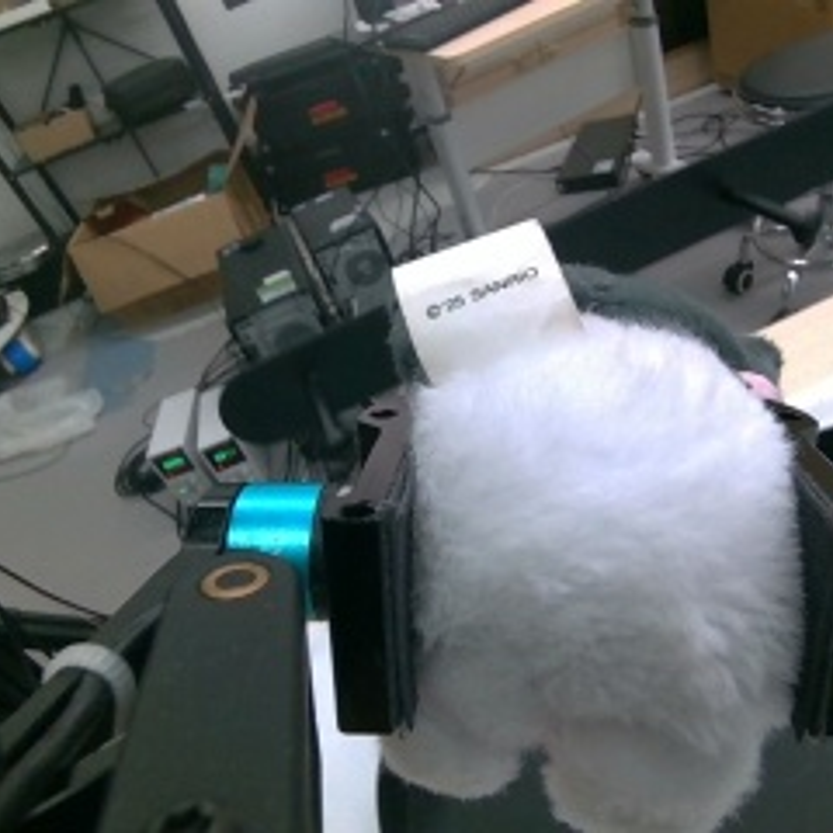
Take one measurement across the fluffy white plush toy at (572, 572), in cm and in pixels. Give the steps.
Physical size ≈ 4.1 cm
Edges: (417, 558), (801, 593)
Apparent size = √((801 - 417)² + (593 - 558)²) = 386 px
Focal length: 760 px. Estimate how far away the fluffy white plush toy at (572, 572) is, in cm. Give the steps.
Depth = focal length · physical size / apparent size = 760 · 4.1 / 386 = 8.1 cm
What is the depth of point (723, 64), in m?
2.366
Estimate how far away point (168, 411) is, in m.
1.587
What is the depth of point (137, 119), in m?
2.422
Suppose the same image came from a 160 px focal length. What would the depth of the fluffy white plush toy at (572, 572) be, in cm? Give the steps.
Depth = focal length · physical size / apparent size = 160 · 4.1 / 386 = 1.7 cm
